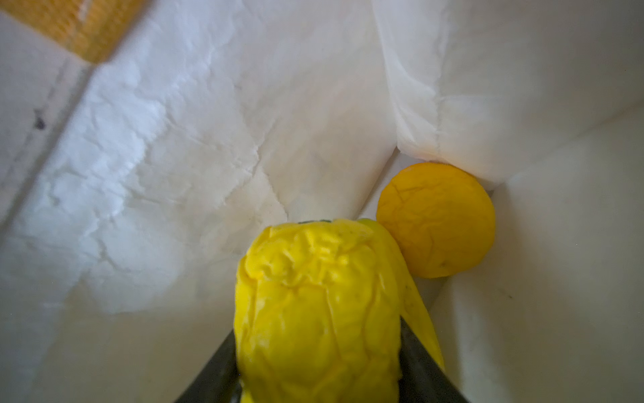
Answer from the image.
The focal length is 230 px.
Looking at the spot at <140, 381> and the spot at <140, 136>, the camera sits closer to the spot at <140, 136>.
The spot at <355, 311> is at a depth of 6.5 centimeters.
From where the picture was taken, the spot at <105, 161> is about 7.7 centimeters away.
